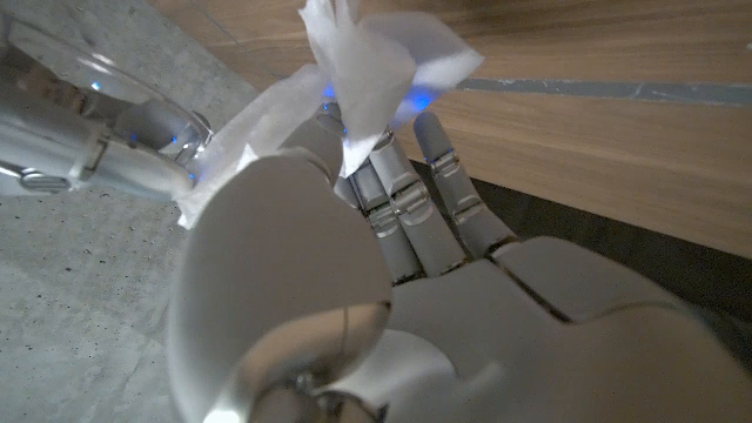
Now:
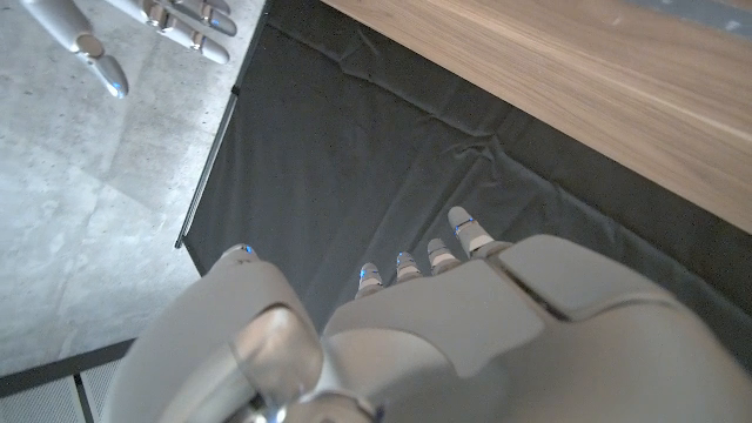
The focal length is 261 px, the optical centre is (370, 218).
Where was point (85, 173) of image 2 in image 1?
[134, 330]
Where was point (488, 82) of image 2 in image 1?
[573, 199]
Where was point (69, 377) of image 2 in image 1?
out of view
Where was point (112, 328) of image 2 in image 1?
out of view
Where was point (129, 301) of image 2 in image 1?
out of view
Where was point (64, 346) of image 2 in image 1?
out of view
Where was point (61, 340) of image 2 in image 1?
out of view
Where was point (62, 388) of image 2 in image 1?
out of view
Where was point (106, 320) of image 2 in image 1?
out of view
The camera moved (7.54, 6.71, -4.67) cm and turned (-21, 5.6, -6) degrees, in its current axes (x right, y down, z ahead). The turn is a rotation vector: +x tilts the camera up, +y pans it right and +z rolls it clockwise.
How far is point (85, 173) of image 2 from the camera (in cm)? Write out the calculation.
Match in image 1: (134, 330)
Lens distortion: small, but non-square pixels can throw off triangulation
Depth by eye ≈ 75.7 cm
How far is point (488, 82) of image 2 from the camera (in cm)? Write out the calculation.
Match in image 1: (573, 199)
Lens distortion: small, but non-square pixels can throw off triangulation
Depth by eye ≈ 42.8 cm
